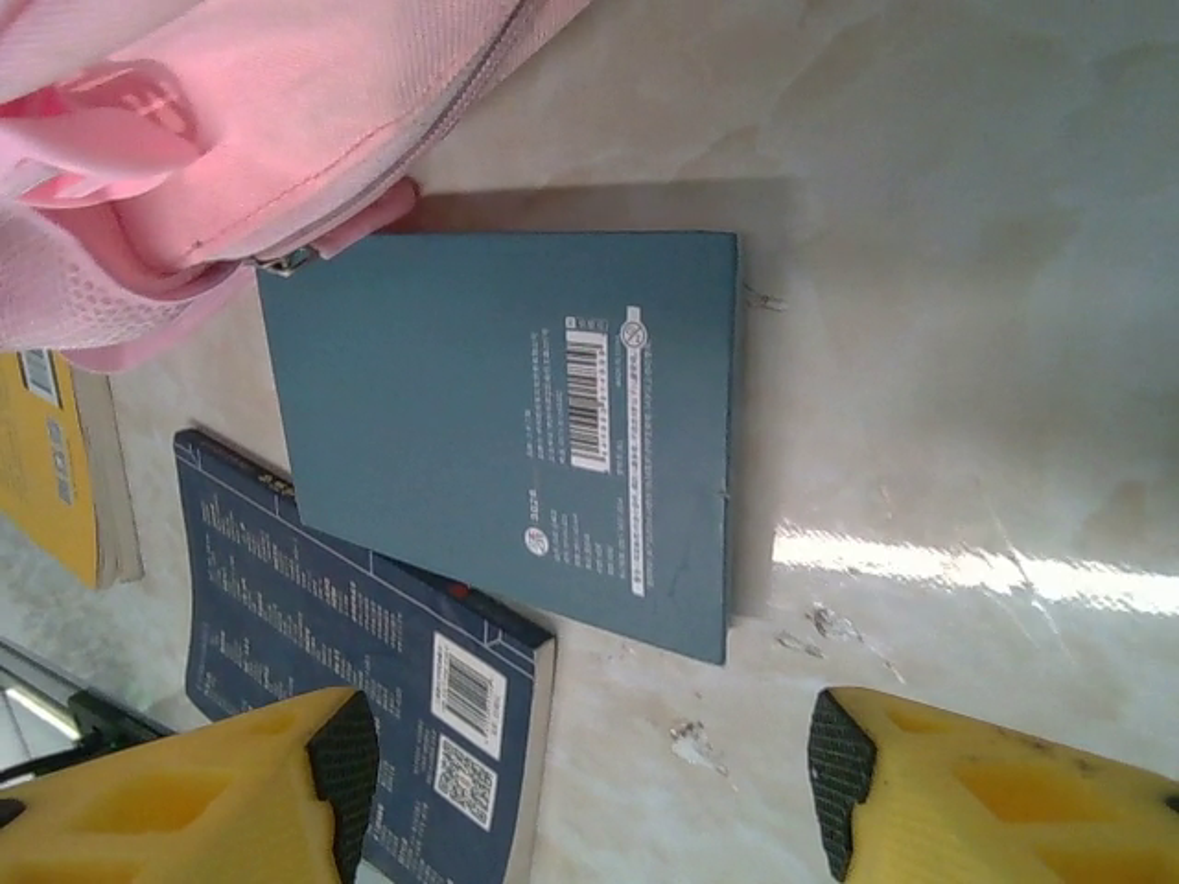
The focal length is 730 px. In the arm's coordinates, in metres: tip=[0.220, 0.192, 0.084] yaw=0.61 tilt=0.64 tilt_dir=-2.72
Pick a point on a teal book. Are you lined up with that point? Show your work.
Teal book: pixel (518, 444)
Where the gripper would land if it went straight down: (801, 523)
Error right in the picture: about -0.063 m
Error up in the picture: about 0.010 m
Picture right, in the arm's axes = (cos(yaw), sin(yaw)) = (cos(0.61), sin(0.61)) = (0.820, 0.573)
Picture up, in the arm's axes = (-sin(yaw), cos(yaw)) = (-0.573, 0.820)
Move = error right * picture right + error up * picture up = -0.063 * (0.820, 0.573) + 0.010 * (-0.573, 0.820) = (-0.057, -0.028) m
Goal = tip + move = (0.220, 0.192) + (-0.057, -0.028) = (0.163, 0.164) m
Distance to move = sqrt((-0.057)^2 + (-0.028)^2) = 0.064 m
Lined up (within 0.02 m)? 0.064 >= 0.02, so no
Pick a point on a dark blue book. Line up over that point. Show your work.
Dark blue book: pixel (352, 665)
Where the gripper would land if it went straight down: (801, 523)
Error right in the picture: about -0.150 m
Error up in the picture: about -0.092 m
Picture right, in the arm's axes = (cos(yaw), sin(yaw)) = (cos(0.61), sin(0.61)) = (0.820, 0.573)
Picture up, in the arm's axes = (-sin(yaw), cos(yaw)) = (-0.573, 0.820)
Move = error right * picture right + error up * picture up = -0.150 * (0.820, 0.573) + (-0.092) * (-0.573, 0.820) = (-0.070, -0.161) m
Goal = tip + move = (0.220, 0.192) + (-0.070, -0.161) = (0.150, 0.031) m
Distance to move = sqrt((-0.070)^2 + (-0.161)^2) = 0.176 m
Lined up to begin with (within 0.02 m)? 0.176 >= 0.02, so no
